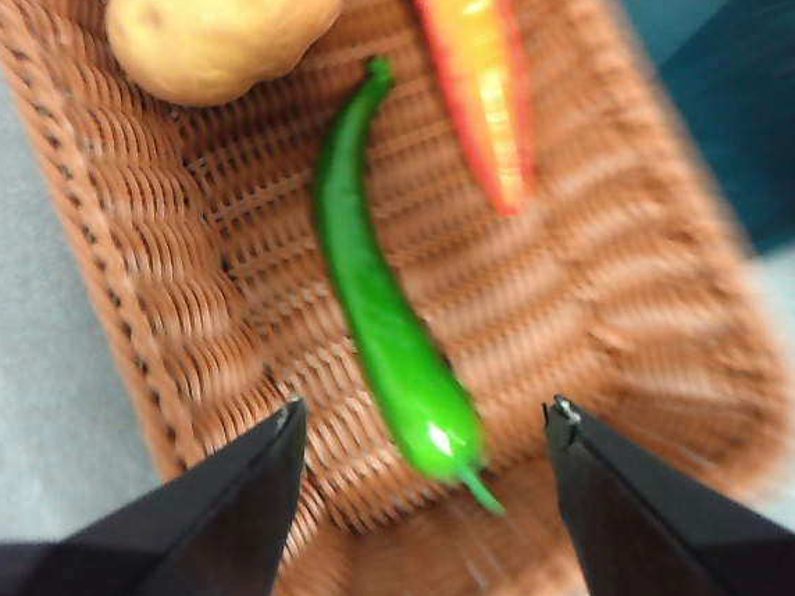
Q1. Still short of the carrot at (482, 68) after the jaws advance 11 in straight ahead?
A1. No.

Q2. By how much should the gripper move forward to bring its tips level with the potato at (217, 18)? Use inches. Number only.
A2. 4.7

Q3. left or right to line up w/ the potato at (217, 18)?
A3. left

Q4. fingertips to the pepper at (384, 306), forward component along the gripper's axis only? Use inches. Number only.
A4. 3.9

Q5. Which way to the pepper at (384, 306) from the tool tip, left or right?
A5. left

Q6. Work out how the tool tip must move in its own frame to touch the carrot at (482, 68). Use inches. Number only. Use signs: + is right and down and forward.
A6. (0.7, -2.6, 5.5)

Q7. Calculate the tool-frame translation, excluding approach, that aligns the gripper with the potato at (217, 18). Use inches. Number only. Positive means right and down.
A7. (-2.7, -3.2)

